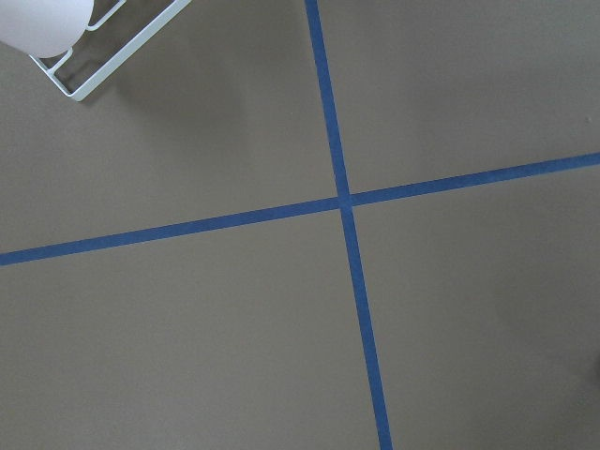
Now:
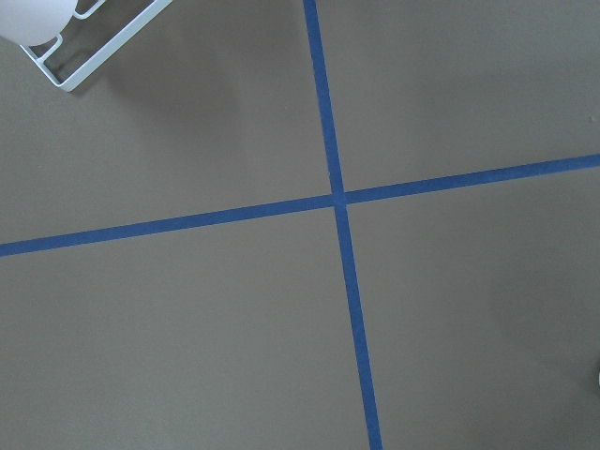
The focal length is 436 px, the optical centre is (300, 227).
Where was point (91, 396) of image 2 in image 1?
[104, 399]
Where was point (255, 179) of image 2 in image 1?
[262, 183]
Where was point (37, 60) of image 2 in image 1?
[47, 71]
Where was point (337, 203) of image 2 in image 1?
[342, 206]
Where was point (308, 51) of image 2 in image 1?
[312, 58]
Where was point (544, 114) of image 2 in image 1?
[542, 116]
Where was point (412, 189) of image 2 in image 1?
[415, 190]
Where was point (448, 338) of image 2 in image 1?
[454, 336]
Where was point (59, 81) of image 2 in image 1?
[69, 91]
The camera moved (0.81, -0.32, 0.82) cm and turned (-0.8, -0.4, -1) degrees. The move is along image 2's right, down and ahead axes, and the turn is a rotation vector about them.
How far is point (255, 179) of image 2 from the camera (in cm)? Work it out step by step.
Same point in image 1: (262, 183)
Lens distortion: small
With the camera's turn undone = (262, 183) rotated by (0.8, 0.4, 1) degrees = (266, 176)
Shift in x = 266 - 255 = 11 px
Pixels from centre = 266 - 300 = -34 px
Depth = (focal length * move right - pixels from centre * move ahead) / shift = (436 * 0.81 - (-34) * 0.82) / 11 = (353.16 - (-27.88)) / 11 = 381.04 / 11 = 34.6 cm
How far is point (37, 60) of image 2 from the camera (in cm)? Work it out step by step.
Same point in image 1: (47, 71)
Lens distortion: small
With the camera's turn undone = (47, 71) rotated by (0.8, 0.4, 1) degrees = (53, 60)
Shift in x = 53 - 37 = 16 px
Pixels from centre = 53 - 300 = -247 px
Depth = (focal length * move right - pixels from centre * move ahead) / shift = (436 * 0.81 - (-247) * 0.82) / 16 = (353.16 - (-202.54)) / 16 = 555.7 / 16 = 34.7 cm
